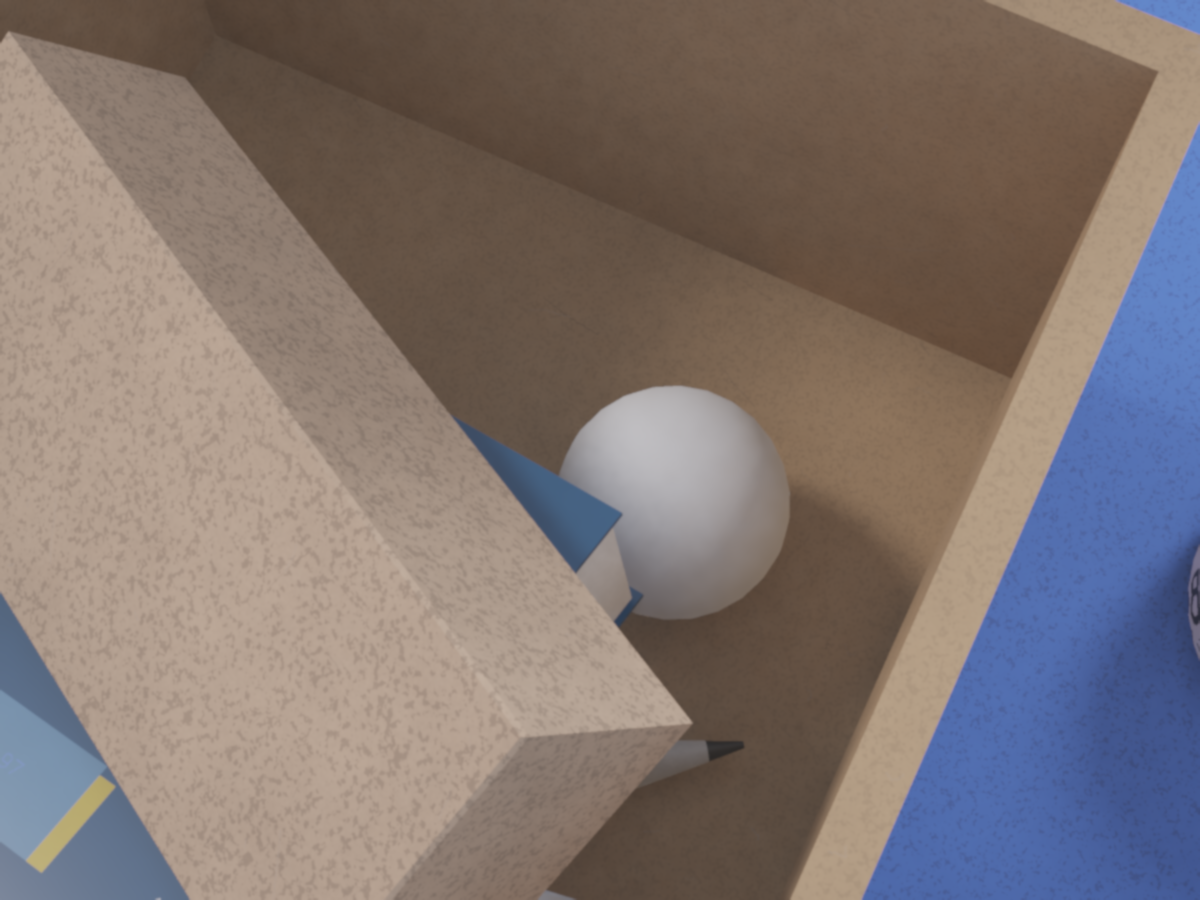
What's the range from the camera to the ball seen at (685, 496), in inches?
19.9

From the camera's point of view, which is nearer: the spot at pixel (660, 358) or the spot at pixel (985, 476)?
spot at pixel (985, 476)

Can you tell how far the spot at pixel (478, 108) is from the camera, in inches?
22.6

What is the distance between the camera and the spot at pixel (536, 673), in inches?
14.6

Between the spot at pixel (159, 254) and the spot at pixel (425, 203), which is nearer the lens?
spot at pixel (159, 254)

camera to the spot at pixel (1107, 287) distance pls
[inches]
15.9

What's the length of the vector from the spot at pixel (536, 673) to the ball seen at (685, 496), in inches?
5.5

